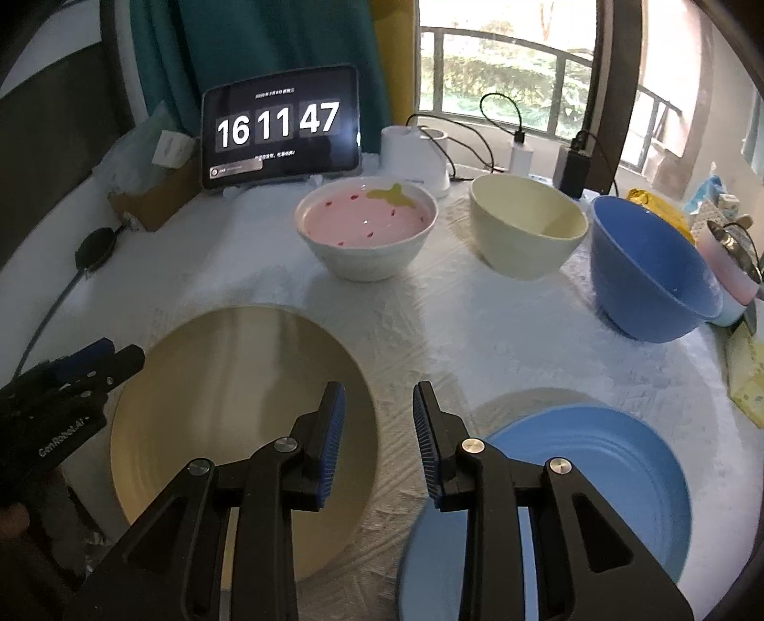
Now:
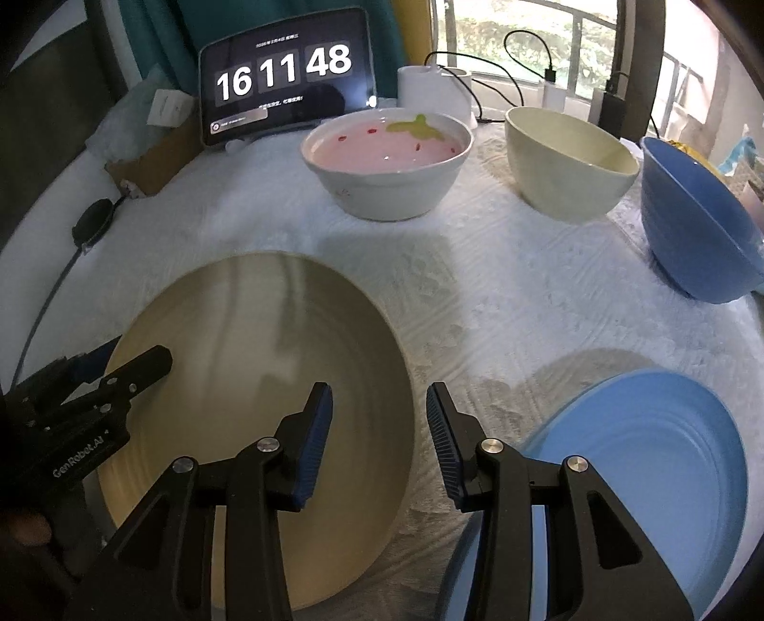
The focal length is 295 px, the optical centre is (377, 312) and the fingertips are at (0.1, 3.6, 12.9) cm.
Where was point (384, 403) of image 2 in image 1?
[355, 430]
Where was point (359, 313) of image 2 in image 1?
[337, 360]
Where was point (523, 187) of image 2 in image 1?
[482, 249]
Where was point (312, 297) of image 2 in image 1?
[298, 345]
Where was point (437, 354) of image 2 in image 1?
[398, 393]
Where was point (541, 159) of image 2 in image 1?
[496, 228]
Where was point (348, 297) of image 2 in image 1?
[328, 347]
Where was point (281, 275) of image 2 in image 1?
[273, 326]
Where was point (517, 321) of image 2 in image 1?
[465, 367]
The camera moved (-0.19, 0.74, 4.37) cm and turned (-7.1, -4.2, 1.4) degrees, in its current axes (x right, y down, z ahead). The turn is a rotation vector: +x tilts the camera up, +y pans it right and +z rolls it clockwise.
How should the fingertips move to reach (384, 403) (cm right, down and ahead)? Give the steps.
Same point in image 1: (355, 430)
Lens distortion: too large to triangulate
Depth by eye ≈ 12.4 cm
Right of the camera ≈ 0.3 cm
Down from the camera ≈ 4.0 cm
Offset = (right, down, depth) - fingertips = (0.3, 4.0, 12.4) - (0.1, 3.6, 12.9) = (0.2, 0.4, -0.5) cm
Between the fingers? yes
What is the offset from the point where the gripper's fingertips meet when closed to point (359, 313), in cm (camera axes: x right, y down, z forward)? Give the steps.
Same point in image 1: (337, 360)
Lens distortion: too large to triangulate
Depth by eye ≈ 14.2 cm
Right of the camera = (x - centre x) · depth / focal length = (359 - 377) · 14.2 / 295 = -0.9 cm
Down from the camera = (y - centre y) · depth / focal length = (313 - 312) · 14.2 / 295 = 0.0 cm
Offset = (right, down, depth) - fingertips = (-0.9, 0.0, 14.2) - (0.1, 3.6, 12.9) = (-1.0, -3.6, 1.3) cm
Between the fingers? no
